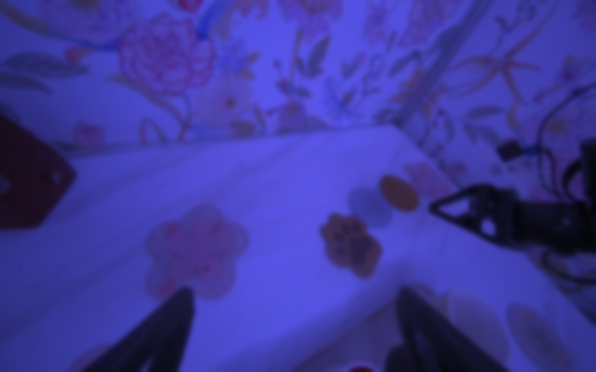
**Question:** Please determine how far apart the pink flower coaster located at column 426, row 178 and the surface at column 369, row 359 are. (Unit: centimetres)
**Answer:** It comes to 48.6 centimeters.

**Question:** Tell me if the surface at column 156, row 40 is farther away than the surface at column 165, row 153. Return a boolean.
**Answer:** false

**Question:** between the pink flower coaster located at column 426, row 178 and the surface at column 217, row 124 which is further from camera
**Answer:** I'd go with the pink flower coaster located at column 426, row 178.

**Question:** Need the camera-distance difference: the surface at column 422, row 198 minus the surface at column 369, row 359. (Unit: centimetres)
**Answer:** by 25.5 centimeters

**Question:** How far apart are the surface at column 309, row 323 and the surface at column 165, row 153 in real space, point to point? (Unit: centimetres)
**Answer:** 41.3 centimeters

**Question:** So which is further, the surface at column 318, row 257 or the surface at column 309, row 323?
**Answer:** The farther one is the surface at column 318, row 257.

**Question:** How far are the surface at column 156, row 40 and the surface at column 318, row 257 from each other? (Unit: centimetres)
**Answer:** Estimated: 45.8 centimeters.

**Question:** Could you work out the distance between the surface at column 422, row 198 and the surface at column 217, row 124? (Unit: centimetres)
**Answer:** That's roughly 56.1 centimeters.

